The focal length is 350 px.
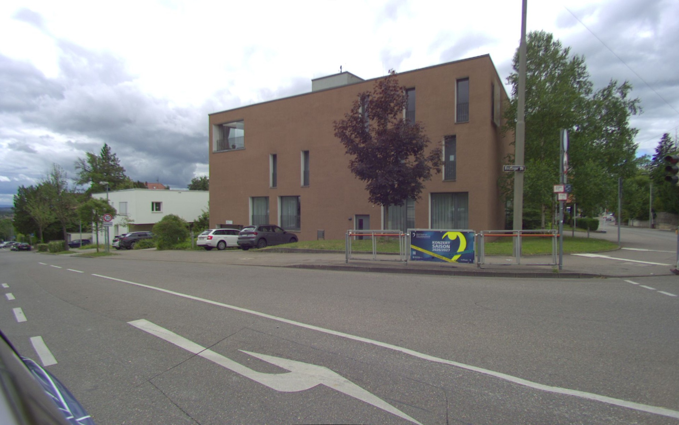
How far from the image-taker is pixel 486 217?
19262 mm

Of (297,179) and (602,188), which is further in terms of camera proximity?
(297,179)

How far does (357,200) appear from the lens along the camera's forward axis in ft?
77.2

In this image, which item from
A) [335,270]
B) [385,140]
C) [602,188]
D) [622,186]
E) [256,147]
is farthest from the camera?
[256,147]

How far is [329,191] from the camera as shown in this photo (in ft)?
80.9

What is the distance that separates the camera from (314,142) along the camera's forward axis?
996 inches

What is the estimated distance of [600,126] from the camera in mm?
19465

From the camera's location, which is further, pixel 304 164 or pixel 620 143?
pixel 304 164

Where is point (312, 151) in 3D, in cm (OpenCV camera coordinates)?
(-155, -419, 2540)

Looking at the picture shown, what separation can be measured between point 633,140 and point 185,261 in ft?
81.1

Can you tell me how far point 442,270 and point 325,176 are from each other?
1601 cm

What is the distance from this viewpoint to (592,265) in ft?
33.7

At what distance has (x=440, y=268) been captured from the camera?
997cm

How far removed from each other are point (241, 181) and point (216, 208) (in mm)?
3806

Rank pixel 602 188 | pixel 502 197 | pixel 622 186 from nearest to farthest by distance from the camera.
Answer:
pixel 622 186
pixel 602 188
pixel 502 197

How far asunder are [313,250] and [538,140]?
13658 mm

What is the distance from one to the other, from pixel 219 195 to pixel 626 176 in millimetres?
28479

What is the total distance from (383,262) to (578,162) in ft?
56.4

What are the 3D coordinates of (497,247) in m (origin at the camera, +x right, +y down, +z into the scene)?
(6.61, 1.41, 14.29)

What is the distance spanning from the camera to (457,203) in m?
20.4

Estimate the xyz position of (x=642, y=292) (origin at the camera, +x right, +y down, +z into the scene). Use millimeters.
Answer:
(6088, 1559, 6964)

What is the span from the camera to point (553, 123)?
769 inches

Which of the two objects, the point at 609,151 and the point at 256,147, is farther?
the point at 256,147
